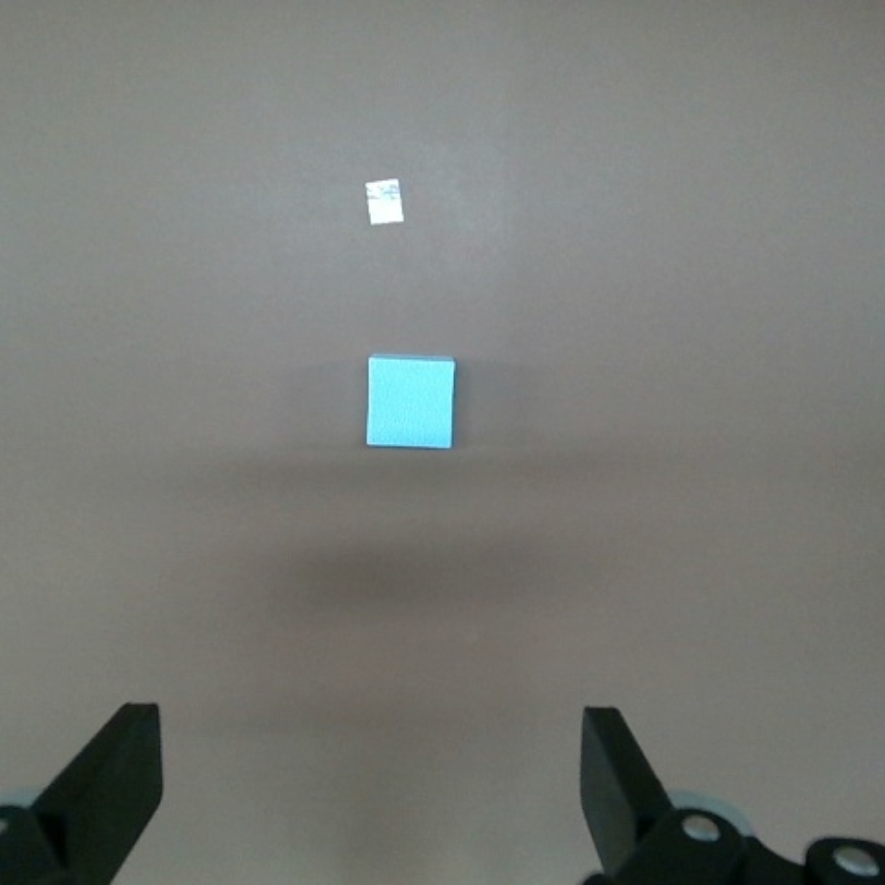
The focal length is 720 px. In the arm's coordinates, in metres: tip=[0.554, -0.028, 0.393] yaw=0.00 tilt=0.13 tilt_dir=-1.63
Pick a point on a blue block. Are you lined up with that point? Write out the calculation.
Blue block: at (410, 388)
Spot straight below the gripper: (407, 430)
Offset right in the picture ≈ 0.003 m
Offset up in the picture ≈ 0.029 m
Picture right, in the arm's axes = (cos(yaw), sin(yaw)) = (cos(0.00), sin(0.00)) = (1.000, 0.000)
Picture up, in the arm's axes = (-sin(yaw), cos(yaw)) = (0.000, 1.000)
Move = offset right * picture right + offset up * picture up = 0.003 * (1.000, 0.000) + 0.029 * (0.000, 1.000) = (0.003, 0.029) m
Target = tip + move = (0.554, -0.028) + (0.003, 0.029) = (0.557, 0.001) m
Length of the move = sqrt(0.003^2 + 0.029^2) = 0.029 m
Lined up (within 0.02 m)? 0.029 >= 0.02, so no
